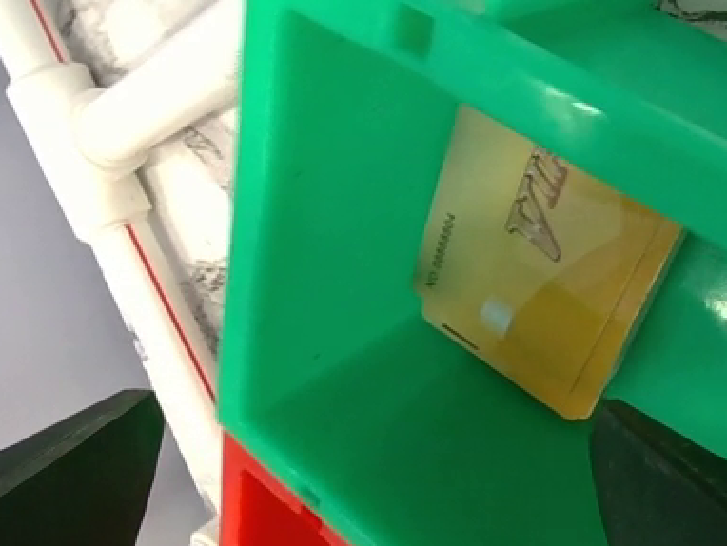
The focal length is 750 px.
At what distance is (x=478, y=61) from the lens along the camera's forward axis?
0.101 m

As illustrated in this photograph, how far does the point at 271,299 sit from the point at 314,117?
0.141 ft

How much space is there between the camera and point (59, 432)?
119mm

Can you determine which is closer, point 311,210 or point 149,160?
point 311,210

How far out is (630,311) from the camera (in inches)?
6.49

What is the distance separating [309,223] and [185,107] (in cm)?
11.0

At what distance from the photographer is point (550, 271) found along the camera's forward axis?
0.575 ft

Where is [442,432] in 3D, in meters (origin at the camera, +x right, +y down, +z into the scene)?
(0.021, 0.042, 0.195)

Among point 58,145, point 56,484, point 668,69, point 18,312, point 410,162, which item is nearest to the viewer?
point 56,484

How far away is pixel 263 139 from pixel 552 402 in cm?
10.4

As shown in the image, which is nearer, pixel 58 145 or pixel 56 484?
pixel 56 484

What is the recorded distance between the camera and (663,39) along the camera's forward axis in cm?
14.0

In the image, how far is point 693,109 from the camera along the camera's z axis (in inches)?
4.48

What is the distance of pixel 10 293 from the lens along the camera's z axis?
425 millimetres

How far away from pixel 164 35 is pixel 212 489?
0.829 feet

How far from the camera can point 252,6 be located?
125mm

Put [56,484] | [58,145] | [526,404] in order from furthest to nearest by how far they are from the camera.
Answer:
[58,145] > [526,404] > [56,484]

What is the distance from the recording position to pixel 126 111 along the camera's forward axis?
0.876 ft

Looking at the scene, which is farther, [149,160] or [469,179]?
[149,160]

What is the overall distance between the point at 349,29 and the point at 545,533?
125 mm

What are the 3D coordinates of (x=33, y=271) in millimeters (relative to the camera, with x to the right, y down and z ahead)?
(-188, -1, 433)

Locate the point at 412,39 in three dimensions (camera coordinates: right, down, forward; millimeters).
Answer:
(7, -33, 108)

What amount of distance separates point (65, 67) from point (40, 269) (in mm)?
162
